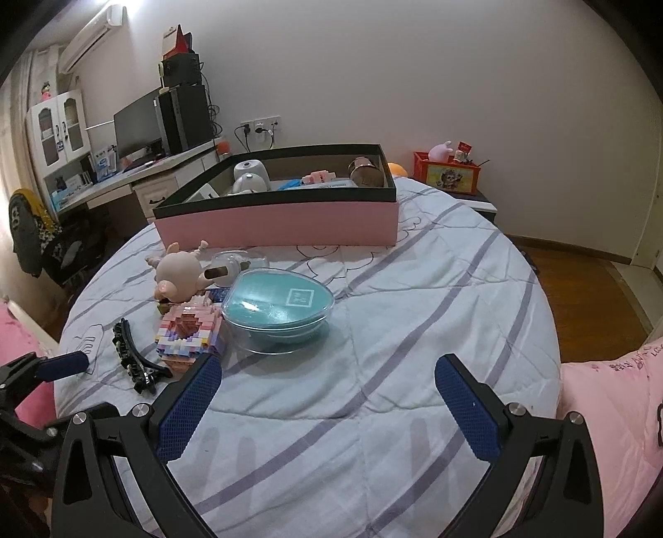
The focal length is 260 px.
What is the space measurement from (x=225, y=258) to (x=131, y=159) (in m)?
2.009

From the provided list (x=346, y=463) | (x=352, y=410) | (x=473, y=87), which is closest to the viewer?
(x=346, y=463)

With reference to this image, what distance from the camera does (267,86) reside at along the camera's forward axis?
1069mm

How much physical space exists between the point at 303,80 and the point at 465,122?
2.984ft

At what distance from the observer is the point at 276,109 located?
1163 mm

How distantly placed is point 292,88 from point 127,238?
6.831 ft

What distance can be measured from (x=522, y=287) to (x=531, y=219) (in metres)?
1.768

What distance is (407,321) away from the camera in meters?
0.169

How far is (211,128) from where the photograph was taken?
3.869 feet

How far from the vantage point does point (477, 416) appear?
68 millimetres

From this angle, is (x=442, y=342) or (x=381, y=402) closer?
(x=381, y=402)

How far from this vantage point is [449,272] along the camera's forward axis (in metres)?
0.203

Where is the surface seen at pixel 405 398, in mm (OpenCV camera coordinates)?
(43, 64, 126)

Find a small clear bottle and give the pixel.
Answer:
(234, 265)

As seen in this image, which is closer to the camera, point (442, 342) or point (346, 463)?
point (346, 463)

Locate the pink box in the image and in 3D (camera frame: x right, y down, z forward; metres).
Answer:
(281, 223), at (-0.043, -0.059, 0.245)

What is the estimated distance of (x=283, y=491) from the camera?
0.297 ft

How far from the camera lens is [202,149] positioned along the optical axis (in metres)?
1.102

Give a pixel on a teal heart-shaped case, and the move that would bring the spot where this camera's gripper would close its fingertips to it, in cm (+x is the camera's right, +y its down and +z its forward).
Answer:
(278, 306), offset (-3.1, -2.3, 2.6)

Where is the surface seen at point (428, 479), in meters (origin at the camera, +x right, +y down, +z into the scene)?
(0.049, 0.093, 0.088)
